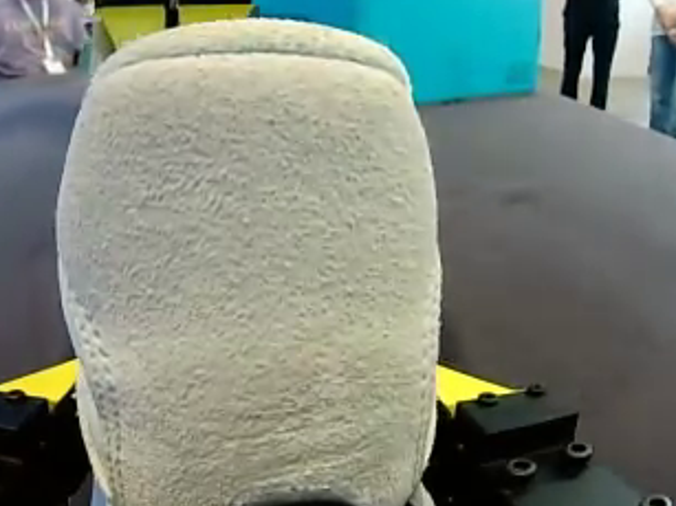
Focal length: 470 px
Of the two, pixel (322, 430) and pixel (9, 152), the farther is pixel (9, 152).
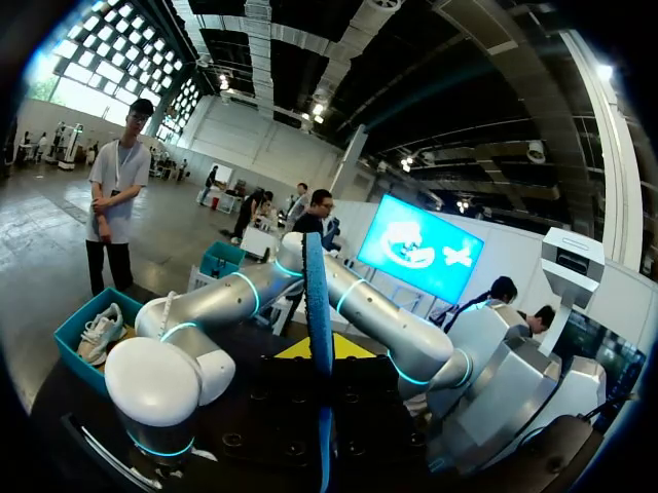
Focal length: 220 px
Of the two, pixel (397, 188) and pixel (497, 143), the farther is pixel (397, 188).
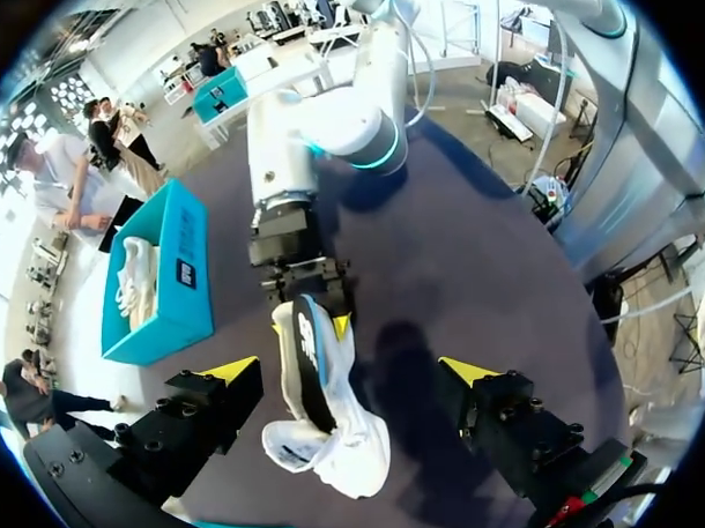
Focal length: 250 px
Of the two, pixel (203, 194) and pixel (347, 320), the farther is pixel (203, 194).
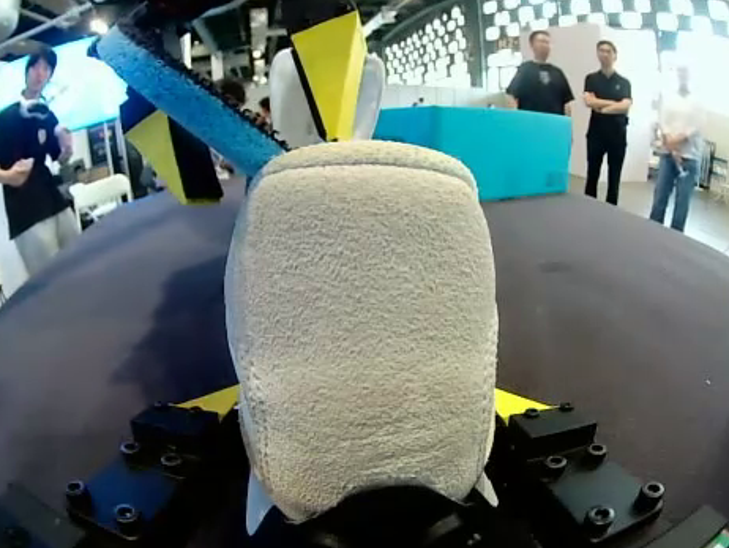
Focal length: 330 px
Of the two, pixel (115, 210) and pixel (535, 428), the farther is pixel (115, 210).
